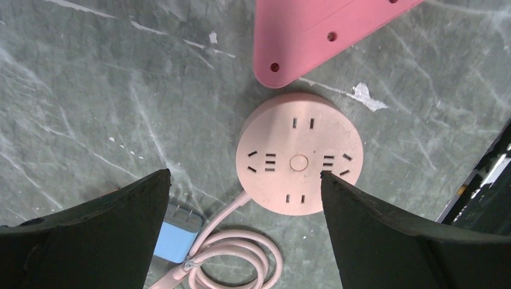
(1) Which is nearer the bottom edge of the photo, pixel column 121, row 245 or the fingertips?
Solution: pixel column 121, row 245
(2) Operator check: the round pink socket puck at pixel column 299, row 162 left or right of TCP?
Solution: right
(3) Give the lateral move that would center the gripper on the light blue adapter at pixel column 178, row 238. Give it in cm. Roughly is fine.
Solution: left by 7 cm
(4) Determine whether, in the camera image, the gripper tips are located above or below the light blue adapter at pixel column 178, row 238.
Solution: above
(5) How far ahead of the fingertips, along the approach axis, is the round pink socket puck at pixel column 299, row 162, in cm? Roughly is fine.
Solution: approx. 4 cm
